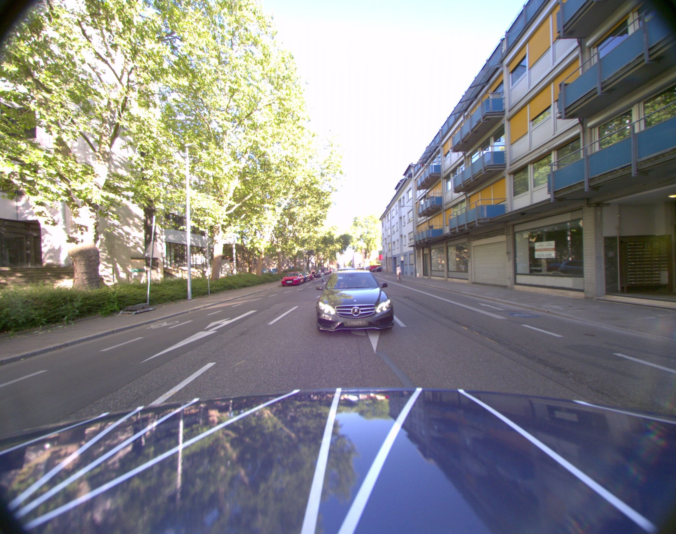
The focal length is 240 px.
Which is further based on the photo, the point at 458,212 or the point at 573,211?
the point at 458,212

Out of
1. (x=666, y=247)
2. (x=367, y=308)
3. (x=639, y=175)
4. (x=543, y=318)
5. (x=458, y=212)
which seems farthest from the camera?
(x=458, y=212)

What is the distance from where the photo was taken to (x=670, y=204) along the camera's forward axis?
7942 mm

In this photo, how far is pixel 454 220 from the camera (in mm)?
15371

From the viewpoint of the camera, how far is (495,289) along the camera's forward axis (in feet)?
45.2

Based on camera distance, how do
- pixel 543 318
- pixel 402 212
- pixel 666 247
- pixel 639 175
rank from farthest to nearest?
pixel 402 212, pixel 666 247, pixel 543 318, pixel 639 175

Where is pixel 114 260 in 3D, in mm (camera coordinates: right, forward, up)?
(-16392, 17323, 657)

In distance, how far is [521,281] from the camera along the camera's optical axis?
11.8 meters

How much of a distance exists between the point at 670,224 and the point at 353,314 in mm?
11533

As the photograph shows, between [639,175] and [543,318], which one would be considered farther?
[543,318]

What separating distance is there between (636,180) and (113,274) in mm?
24088

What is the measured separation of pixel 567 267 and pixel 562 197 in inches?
477

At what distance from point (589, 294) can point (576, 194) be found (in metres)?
3.71

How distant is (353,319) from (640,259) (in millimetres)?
10293

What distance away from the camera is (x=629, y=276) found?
26.1ft

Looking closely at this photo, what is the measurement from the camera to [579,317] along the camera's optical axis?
685cm

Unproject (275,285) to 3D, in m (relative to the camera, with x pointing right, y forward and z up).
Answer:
(-6.82, 25.32, -1.66)

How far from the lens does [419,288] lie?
17113 mm

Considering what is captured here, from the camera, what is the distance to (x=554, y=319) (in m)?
7.03

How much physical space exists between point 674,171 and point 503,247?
25.8 feet

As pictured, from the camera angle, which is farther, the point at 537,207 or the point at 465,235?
the point at 465,235

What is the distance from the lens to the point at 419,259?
2821 cm

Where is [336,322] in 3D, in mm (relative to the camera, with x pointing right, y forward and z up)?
(-55, 5098, -1127)
